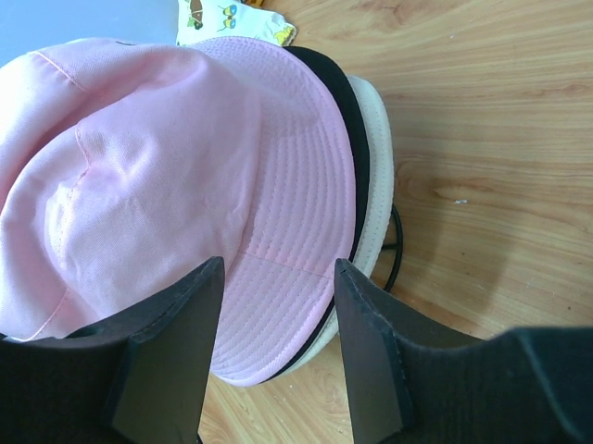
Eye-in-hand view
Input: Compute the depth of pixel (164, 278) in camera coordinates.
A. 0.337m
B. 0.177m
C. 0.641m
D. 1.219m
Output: B.
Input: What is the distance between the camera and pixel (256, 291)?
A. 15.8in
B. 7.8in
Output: B.
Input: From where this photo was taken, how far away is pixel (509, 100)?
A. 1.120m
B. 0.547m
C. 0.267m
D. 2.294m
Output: C.
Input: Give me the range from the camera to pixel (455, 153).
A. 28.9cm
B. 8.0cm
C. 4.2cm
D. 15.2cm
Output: A.
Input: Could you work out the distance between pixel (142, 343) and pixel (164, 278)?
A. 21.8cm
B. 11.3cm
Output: B.
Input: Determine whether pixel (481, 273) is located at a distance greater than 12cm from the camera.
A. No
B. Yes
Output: B.
